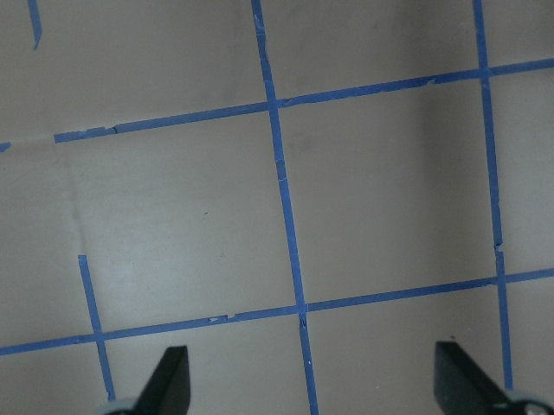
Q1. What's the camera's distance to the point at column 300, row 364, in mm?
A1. 492

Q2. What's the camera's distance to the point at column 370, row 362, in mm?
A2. 492

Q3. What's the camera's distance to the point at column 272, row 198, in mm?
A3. 465

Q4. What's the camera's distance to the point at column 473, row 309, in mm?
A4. 482

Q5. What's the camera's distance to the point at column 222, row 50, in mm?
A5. 444

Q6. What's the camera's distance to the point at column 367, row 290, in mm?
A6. 480

